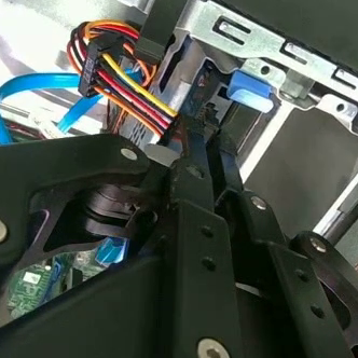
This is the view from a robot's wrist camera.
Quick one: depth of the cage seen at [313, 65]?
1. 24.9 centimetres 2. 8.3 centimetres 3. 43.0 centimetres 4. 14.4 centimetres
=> 4. 14.4 centimetres
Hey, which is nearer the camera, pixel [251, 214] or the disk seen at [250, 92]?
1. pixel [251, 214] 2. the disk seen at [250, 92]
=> 1. pixel [251, 214]
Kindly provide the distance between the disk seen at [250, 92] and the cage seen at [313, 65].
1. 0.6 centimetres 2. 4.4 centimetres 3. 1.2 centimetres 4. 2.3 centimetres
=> 4. 2.3 centimetres
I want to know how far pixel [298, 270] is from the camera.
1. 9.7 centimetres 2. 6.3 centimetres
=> 1. 9.7 centimetres
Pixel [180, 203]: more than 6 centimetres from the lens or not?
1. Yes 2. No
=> 1. Yes
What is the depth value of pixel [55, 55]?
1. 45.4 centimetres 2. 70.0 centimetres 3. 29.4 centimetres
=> 3. 29.4 centimetres
